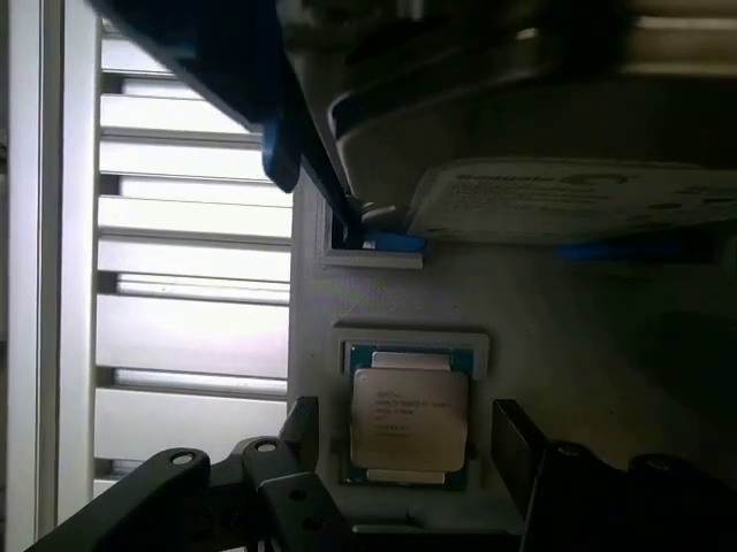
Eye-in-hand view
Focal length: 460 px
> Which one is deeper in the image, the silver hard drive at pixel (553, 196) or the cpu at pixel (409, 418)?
the cpu
